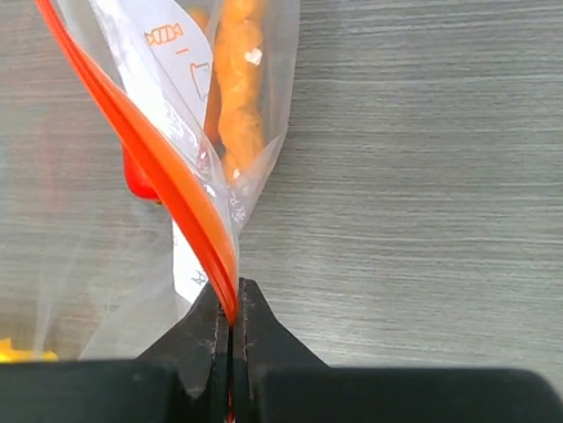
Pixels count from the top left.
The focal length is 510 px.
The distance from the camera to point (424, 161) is 0.312 metres.
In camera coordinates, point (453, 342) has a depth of 0.308 metres.
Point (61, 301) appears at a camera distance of 0.354 metres.
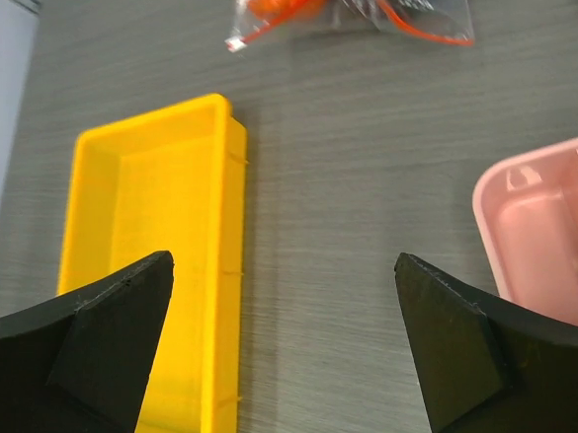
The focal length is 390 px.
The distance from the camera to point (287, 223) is 0.406 metres.
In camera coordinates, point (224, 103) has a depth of 0.399 metres.
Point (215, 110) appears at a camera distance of 0.415 metres.
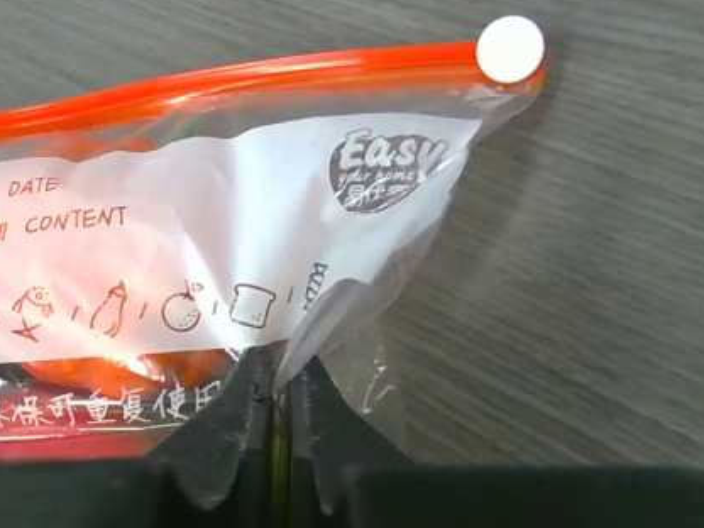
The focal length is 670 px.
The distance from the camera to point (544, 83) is 0.183 metres.
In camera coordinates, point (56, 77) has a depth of 0.255 metres.
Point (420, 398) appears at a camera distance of 0.188 metres.
